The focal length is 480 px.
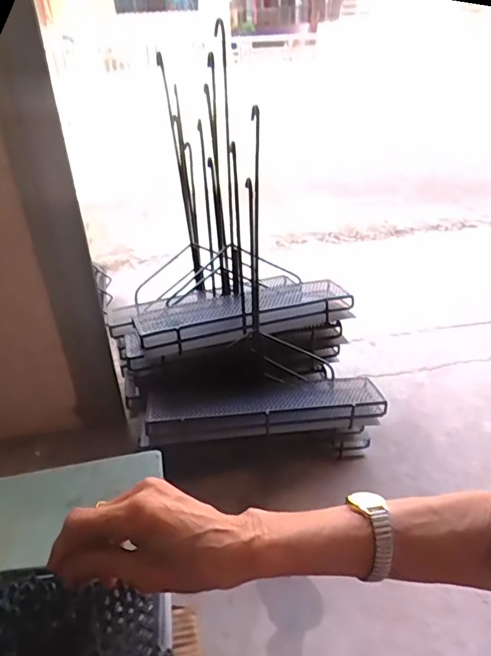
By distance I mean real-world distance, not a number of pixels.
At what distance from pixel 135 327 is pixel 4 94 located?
64.3 centimetres

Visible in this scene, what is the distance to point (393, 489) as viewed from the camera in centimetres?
143.2

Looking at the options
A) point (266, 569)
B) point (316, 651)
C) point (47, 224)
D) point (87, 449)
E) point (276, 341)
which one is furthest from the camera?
point (87, 449)

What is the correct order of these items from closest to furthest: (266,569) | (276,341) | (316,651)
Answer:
1. (266,569)
2. (316,651)
3. (276,341)

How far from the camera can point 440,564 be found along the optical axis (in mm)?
376

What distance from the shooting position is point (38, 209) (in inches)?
47.06

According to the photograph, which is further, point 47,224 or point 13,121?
point 47,224

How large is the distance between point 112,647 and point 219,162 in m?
1.205

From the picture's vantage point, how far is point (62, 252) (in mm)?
1279

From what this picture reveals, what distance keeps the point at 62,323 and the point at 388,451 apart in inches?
41.26

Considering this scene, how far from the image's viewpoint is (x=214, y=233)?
154.6cm

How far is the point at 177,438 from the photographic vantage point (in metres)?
1.260

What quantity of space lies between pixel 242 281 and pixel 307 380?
36.8 cm

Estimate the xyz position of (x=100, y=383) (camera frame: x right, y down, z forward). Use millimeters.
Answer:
(-457, 174, 1512)

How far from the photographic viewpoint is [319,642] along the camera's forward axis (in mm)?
979

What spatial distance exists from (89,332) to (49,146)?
53.7cm

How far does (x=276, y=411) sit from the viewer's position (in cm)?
122.6

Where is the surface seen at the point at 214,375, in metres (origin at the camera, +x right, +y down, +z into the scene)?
(-0.086, 0.133, 1.351)

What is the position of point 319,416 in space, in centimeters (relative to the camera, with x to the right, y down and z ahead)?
(19.6, 23.5, 127.5)

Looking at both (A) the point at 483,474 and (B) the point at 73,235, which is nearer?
(B) the point at 73,235

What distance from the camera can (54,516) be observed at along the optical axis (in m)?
0.577

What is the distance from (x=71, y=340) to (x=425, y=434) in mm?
1140

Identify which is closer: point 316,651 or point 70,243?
point 316,651
